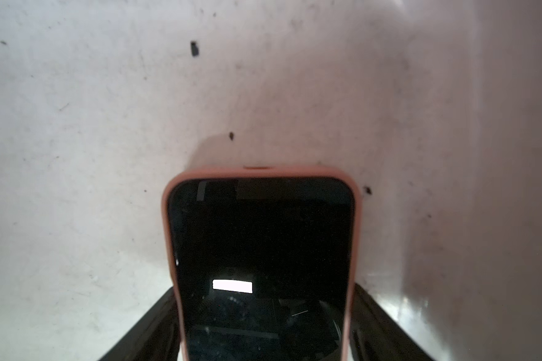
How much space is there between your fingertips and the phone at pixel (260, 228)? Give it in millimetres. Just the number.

38

